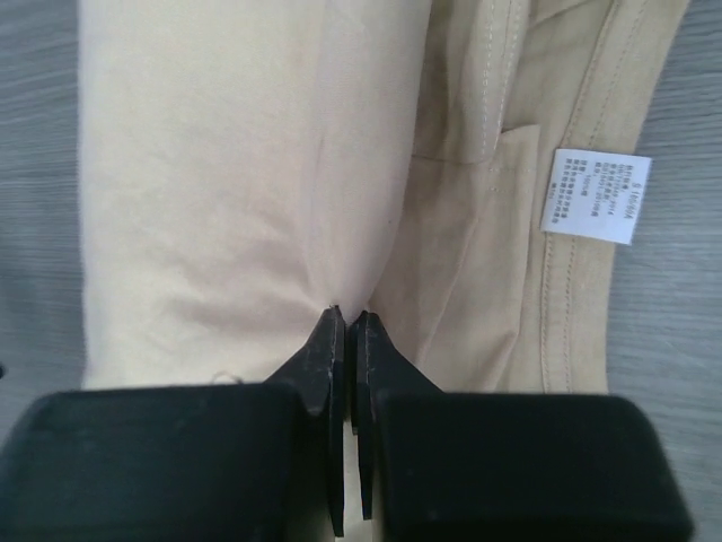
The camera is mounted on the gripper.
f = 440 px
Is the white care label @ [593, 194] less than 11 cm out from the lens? no
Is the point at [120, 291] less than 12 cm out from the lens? no
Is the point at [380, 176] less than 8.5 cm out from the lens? no
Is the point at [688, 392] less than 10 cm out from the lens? no
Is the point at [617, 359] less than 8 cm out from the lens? no
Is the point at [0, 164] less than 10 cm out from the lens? no
